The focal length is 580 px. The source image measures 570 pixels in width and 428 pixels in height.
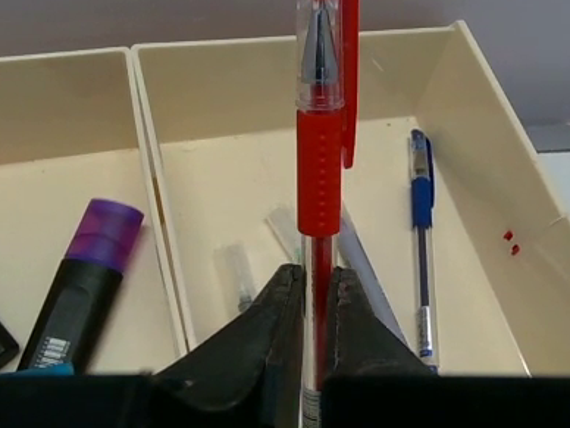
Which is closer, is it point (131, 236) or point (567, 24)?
point (131, 236)

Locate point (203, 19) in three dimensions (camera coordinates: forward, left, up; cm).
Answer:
(28.7, 3.9, 9.5)

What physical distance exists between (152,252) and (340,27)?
0.630 ft

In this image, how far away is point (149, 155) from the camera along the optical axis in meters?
0.23

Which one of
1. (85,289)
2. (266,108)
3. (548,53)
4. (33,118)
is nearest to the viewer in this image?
(85,289)

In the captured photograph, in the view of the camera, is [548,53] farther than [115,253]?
Yes

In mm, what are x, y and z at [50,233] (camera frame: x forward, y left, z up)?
(286, 111, -9)

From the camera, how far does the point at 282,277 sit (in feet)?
0.44

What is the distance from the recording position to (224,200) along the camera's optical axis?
12.00 inches

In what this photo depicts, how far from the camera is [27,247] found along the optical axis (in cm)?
28.1

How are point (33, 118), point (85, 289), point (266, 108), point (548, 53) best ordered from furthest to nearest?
point (548, 53)
point (266, 108)
point (33, 118)
point (85, 289)

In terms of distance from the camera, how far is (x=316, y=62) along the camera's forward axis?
12.0 cm

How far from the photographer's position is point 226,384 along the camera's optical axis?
0.247 ft

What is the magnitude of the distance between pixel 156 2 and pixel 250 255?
0.417 ft

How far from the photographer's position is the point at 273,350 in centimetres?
9.1

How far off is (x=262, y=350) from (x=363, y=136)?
26.2 centimetres

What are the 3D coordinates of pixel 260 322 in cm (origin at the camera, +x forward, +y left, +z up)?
(10.3, 0.4, -1.9)

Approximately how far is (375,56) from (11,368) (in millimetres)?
223

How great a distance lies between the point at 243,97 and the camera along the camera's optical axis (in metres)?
0.30

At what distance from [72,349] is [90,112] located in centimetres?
11.2

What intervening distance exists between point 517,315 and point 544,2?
17.2 cm

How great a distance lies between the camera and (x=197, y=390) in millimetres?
73
